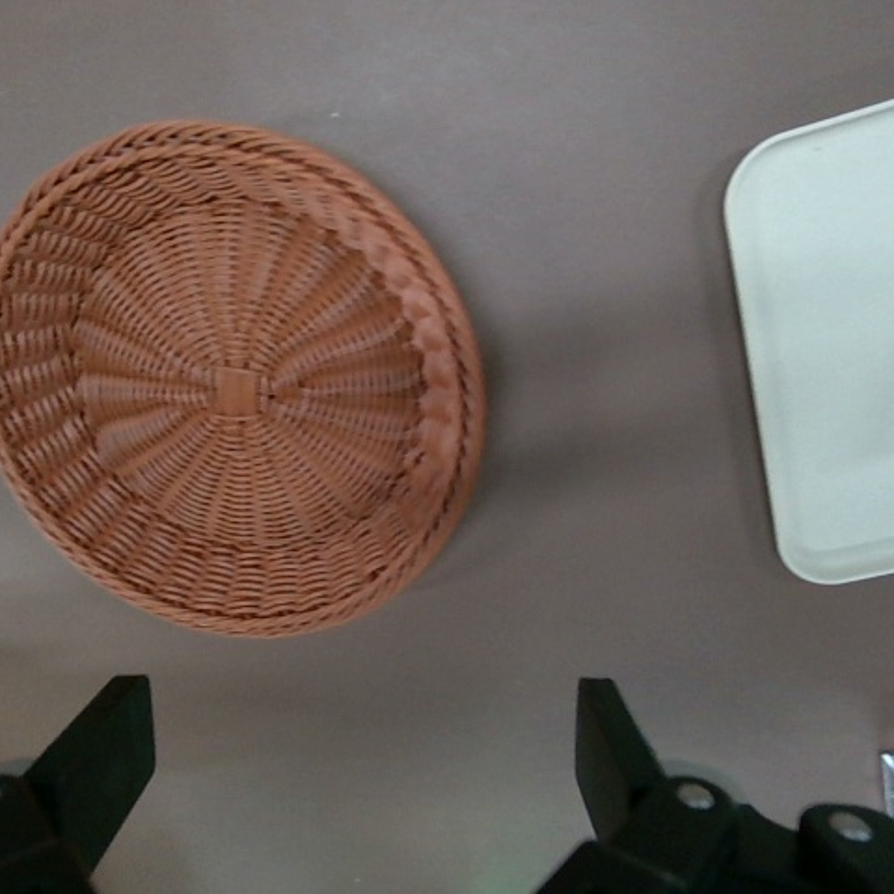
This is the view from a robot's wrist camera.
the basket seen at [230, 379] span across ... 28.8 centimeters
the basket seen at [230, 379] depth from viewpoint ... 43.7 centimeters
